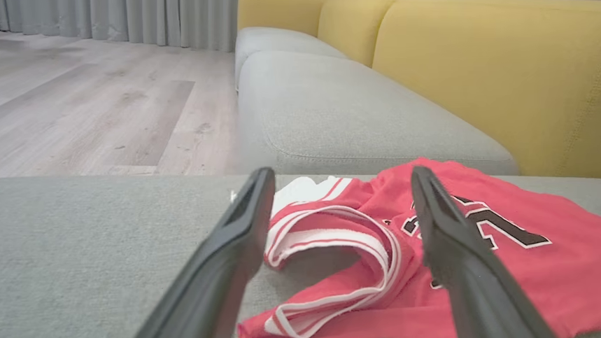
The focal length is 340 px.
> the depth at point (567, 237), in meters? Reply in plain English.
Point (567, 237) has a depth from the camera of 0.305 meters.
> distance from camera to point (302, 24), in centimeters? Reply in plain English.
The estimated depth of point (302, 24) from the camera is 261.3 centimeters.
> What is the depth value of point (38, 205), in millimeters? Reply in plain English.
The estimated depth of point (38, 205) from the camera is 333 millimeters.
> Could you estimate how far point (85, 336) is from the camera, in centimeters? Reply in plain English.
The distance from the camera to point (85, 336) is 20.7 centimeters.
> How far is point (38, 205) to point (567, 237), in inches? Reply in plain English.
A straight line from point (38, 205) to point (567, 237) would be 19.6 inches long.
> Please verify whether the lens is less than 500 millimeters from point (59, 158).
no
